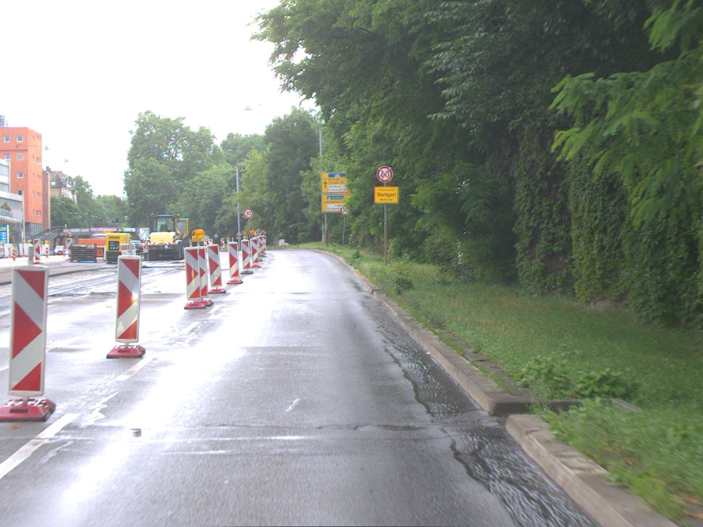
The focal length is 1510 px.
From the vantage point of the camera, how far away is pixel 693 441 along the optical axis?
9.27 m

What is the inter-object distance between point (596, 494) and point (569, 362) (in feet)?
25.3

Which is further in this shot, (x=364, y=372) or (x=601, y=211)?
(x=601, y=211)

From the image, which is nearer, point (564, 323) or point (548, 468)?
point (548, 468)

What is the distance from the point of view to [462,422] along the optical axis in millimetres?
12308

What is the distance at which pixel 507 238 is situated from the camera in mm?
34270

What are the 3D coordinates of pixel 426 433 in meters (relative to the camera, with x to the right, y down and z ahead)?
(0.59, 1.31, 11.72)

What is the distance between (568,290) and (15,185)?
19.6 m

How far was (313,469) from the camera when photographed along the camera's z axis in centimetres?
995

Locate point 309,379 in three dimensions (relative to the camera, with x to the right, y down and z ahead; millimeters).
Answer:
(-433, 1207, 15765)

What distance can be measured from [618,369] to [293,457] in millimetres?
5989

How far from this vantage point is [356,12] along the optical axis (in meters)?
31.9

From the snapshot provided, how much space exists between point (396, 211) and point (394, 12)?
37.6m

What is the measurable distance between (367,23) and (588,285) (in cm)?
797

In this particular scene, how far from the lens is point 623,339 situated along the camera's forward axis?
20.1m

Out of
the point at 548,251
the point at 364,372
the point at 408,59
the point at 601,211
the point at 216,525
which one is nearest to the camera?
the point at 216,525

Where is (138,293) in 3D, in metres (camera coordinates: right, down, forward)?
(-2.69, 0.38, 18.93)

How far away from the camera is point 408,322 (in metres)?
25.6

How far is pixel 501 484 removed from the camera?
367 inches

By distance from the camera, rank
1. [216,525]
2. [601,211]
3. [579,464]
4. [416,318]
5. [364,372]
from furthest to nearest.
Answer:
[601,211], [416,318], [364,372], [579,464], [216,525]

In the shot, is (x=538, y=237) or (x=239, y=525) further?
(x=538, y=237)

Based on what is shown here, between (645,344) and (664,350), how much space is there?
10.0 inches

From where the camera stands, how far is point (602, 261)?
2660cm
